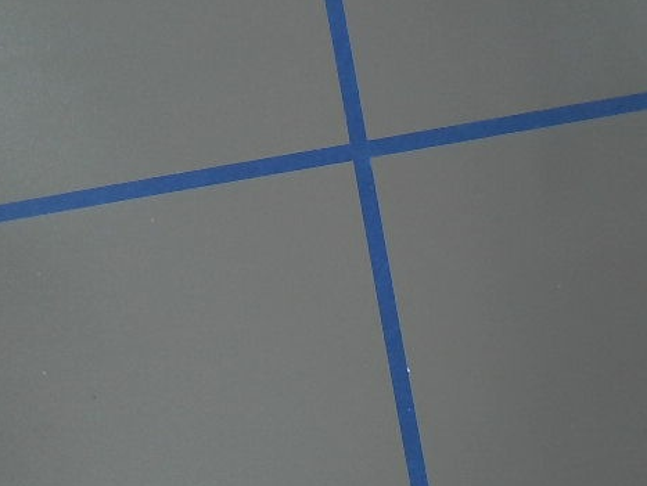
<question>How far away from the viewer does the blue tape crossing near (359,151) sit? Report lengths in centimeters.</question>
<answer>37.7</answer>
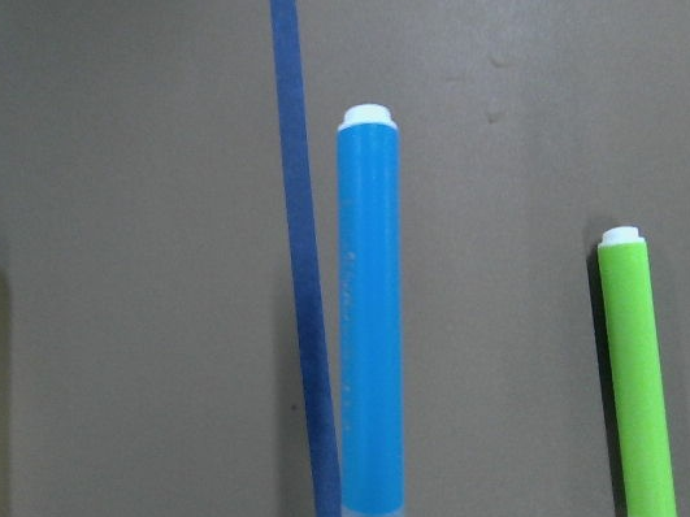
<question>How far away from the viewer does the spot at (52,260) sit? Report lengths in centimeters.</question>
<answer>20.5</answer>
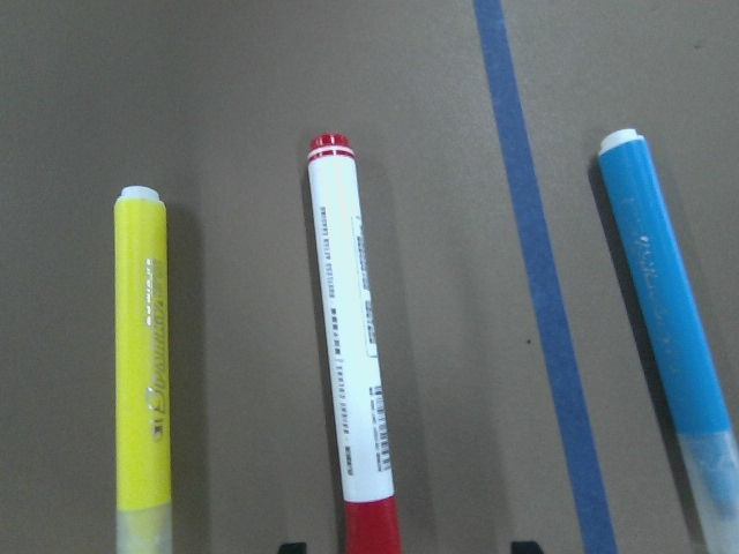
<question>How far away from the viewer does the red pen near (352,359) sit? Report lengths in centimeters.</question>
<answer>16.1</answer>
